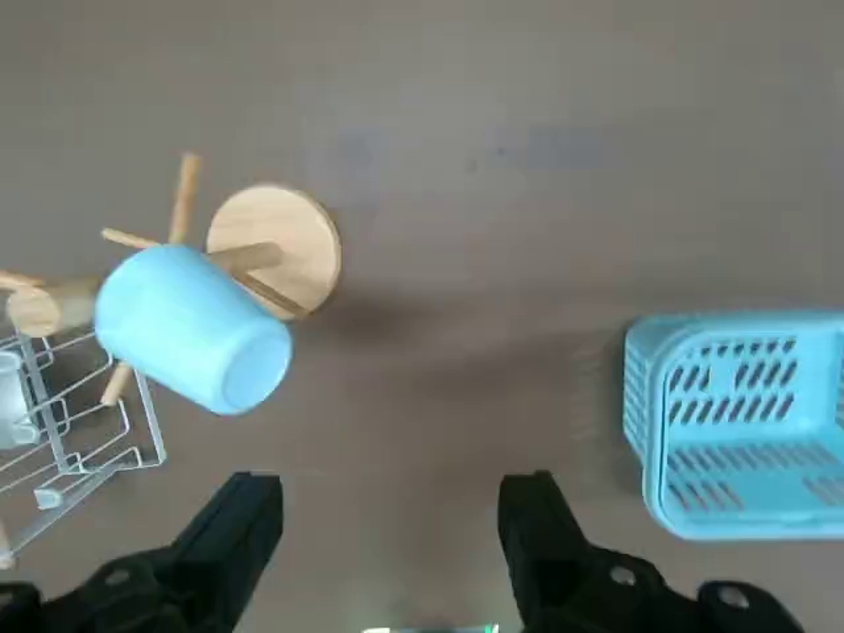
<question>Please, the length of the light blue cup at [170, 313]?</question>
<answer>10.1 cm</answer>
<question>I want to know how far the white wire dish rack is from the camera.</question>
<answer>63.4 cm</answer>
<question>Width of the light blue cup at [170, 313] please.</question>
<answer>6.5 cm</answer>
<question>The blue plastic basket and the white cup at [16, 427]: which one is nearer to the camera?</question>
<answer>the white cup</answer>
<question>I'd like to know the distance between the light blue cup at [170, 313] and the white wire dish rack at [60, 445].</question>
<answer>53.1 cm</answer>
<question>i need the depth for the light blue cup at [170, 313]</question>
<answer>25.2 cm</answer>
